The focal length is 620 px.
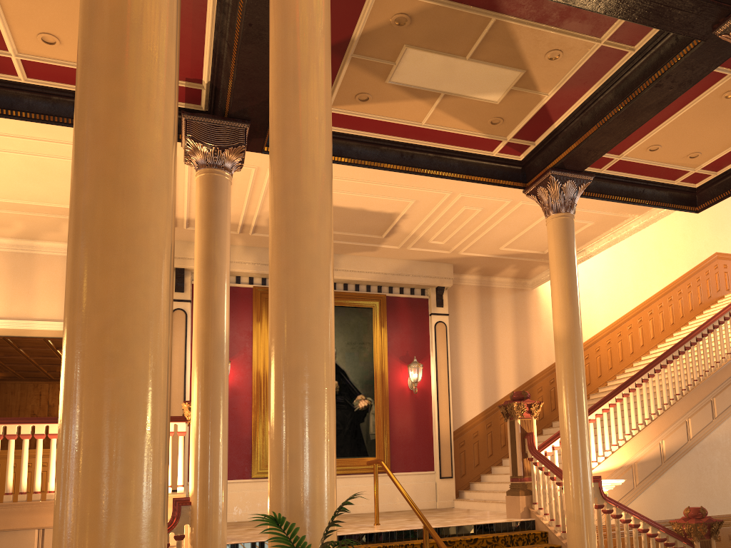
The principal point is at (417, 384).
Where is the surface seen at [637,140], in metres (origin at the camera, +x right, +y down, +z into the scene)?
(2.75, -3.05, 7.76)

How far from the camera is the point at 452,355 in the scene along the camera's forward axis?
504 inches

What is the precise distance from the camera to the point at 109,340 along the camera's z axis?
209cm

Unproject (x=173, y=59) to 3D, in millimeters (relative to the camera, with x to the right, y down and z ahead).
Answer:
(-960, -1273, 2430)

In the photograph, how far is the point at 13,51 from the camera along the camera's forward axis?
18.5ft

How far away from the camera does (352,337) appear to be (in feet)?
38.7

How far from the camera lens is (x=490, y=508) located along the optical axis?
416 inches

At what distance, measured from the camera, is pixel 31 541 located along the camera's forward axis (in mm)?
6507

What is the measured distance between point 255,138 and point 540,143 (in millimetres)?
3424

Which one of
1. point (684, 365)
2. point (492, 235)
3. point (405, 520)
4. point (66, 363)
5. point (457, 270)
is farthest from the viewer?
point (457, 270)

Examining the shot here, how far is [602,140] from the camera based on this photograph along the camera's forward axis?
7.13 m

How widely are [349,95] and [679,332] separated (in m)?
10.9

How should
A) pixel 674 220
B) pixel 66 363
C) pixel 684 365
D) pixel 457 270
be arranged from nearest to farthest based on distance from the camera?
1. pixel 66 363
2. pixel 684 365
3. pixel 457 270
4. pixel 674 220

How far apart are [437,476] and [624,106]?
24.2 ft

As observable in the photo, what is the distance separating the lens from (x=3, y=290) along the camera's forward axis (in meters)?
10.1

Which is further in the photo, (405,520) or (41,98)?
(405,520)

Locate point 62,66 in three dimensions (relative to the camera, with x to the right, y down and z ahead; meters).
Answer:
(-3.40, -3.03, 5.92)

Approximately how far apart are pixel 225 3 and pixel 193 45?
2.41ft

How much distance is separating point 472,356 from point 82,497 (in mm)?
11209

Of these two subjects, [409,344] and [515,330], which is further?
[515,330]

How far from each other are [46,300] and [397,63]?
748cm

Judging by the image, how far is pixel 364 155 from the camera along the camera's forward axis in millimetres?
7465

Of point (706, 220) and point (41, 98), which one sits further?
point (706, 220)
